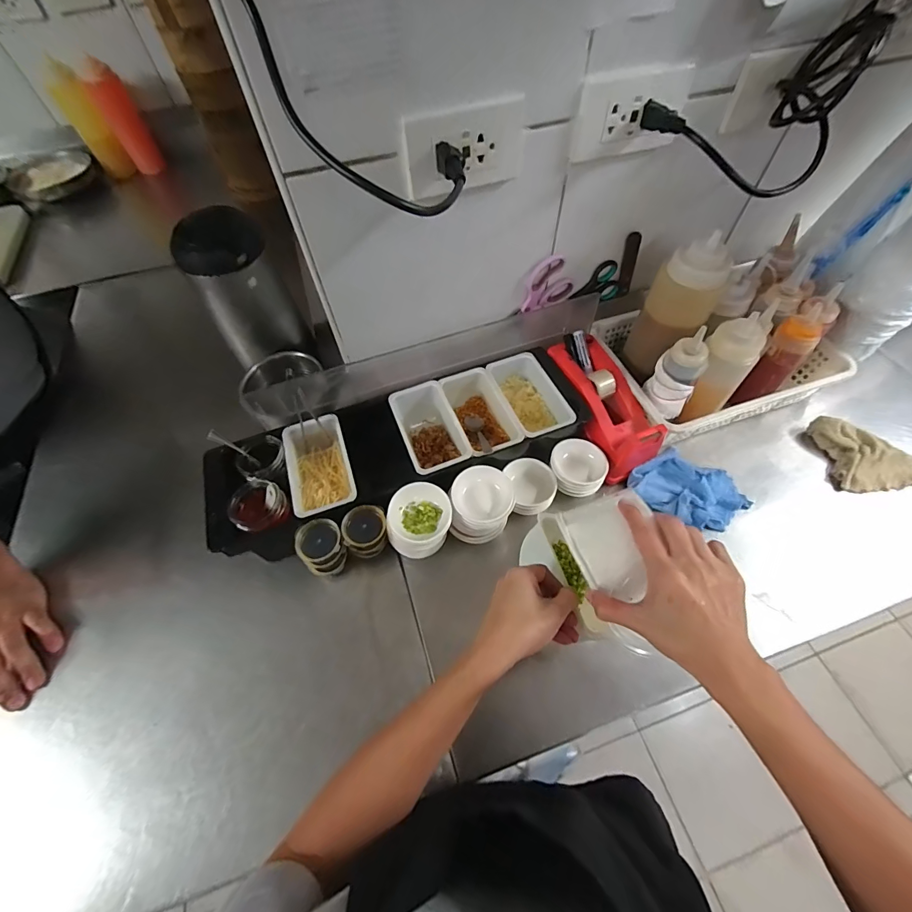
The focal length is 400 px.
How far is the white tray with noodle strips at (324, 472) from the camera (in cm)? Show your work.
Edges: (304, 421), (326, 511)
Actual span ~ 12.0 cm
Span in pixels = sqrt((326 - 304)**2 + (511 - 421)**2) = 93 px
Distance from the camera = focal length * actual span / span in pixels = 400 * 12.0 / 93 = 51.6 cm
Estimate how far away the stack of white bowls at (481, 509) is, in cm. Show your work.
Edges: (481, 465), (481, 544)
Actual span ~ 9.8 cm
Span in pixels = 544 - 465 = 79 px
Distance from the camera = focal length * actual span / span in pixels = 400 * 9.8 / 79 = 49.6 cm
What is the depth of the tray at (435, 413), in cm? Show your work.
Edges: (414, 386), (446, 467)
Actual span ~ 12.3 cm
Span in pixels = sqrt((446 - 414)**2 + (467 - 386)**2) = 87 px
Distance from the camera = focal length * actual span / span in pixels = 400 * 12.3 / 87 = 56.6 cm
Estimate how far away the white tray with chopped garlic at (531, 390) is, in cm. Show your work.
Edges: (510, 356), (554, 431)
Actual span ~ 12.5 cm
Span in pixels = sqrt((554 - 510)**2 + (431 - 356)**2) = 87 px
Distance from the camera = focal length * actual span / span in pixels = 400 * 12.5 / 87 = 57.5 cm
